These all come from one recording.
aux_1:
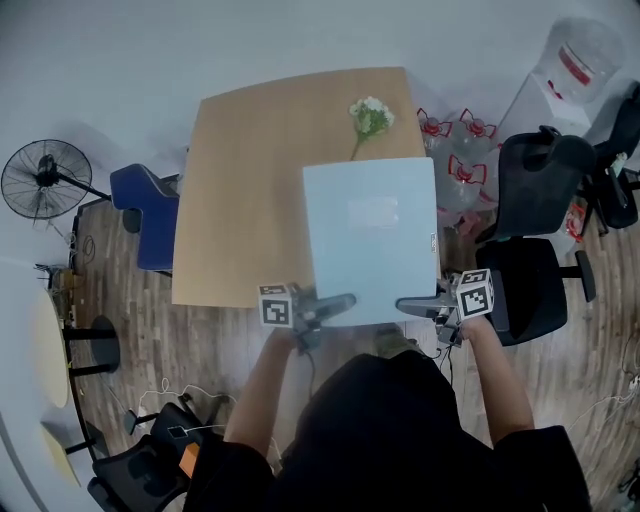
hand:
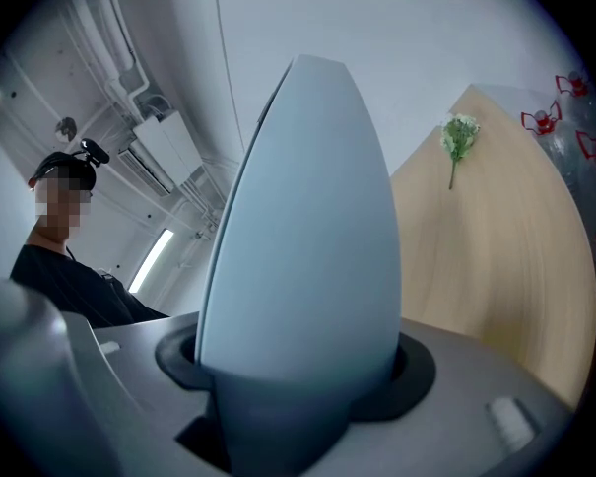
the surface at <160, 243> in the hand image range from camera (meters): 1.89
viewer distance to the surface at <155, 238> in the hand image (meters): 2.08
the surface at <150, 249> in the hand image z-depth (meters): 1.77
